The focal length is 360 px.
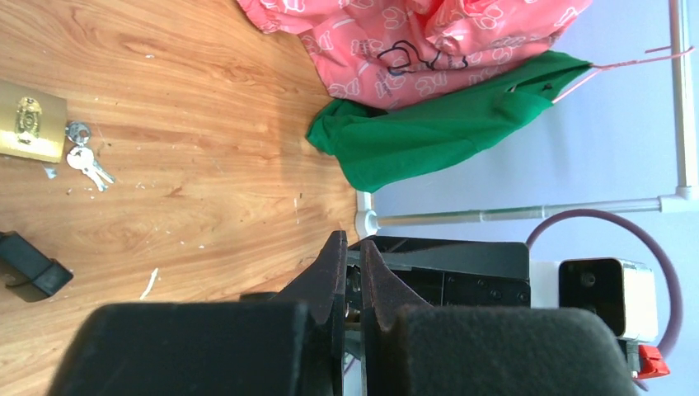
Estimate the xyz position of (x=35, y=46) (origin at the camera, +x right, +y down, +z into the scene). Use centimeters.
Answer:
(-26.8, -13.0, 29.5)

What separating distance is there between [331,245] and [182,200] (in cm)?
33.5

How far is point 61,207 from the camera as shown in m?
0.302

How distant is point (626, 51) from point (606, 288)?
0.658 meters

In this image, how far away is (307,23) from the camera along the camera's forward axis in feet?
1.700

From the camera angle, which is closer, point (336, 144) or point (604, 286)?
point (604, 286)

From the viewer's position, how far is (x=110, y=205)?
33.7 centimetres

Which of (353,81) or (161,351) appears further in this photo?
(353,81)

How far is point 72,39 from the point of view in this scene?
1.042 ft

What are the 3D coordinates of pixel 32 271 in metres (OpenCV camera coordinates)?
(-0.221, 0.047, 0.241)

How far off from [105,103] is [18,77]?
63mm

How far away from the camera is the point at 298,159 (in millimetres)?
601

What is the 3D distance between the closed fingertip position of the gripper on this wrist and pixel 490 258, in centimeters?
9.6

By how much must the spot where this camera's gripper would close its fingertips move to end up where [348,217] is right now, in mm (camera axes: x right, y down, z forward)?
(-15, 14, 589)

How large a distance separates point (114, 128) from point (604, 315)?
42.2cm

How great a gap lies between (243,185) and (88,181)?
0.190 metres

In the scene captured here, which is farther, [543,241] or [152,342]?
[543,241]

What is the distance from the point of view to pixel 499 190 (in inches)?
30.53

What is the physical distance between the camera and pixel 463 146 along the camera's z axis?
46.7cm

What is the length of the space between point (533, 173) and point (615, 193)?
0.485 ft

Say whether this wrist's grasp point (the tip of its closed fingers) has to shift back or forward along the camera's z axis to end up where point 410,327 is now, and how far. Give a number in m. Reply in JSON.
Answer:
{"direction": "back", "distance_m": 0.114}

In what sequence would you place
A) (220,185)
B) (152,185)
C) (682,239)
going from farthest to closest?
(682,239) → (220,185) → (152,185)

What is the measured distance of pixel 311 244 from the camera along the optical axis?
0.618 m

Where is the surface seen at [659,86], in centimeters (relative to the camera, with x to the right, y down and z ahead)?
(54.1, -20.5, 62.6)

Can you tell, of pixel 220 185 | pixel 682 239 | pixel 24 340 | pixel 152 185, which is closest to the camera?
pixel 24 340

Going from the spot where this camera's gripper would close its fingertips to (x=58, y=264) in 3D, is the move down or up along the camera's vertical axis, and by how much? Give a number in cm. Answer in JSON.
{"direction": "down", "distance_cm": 2.6}

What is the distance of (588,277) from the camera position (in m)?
0.203
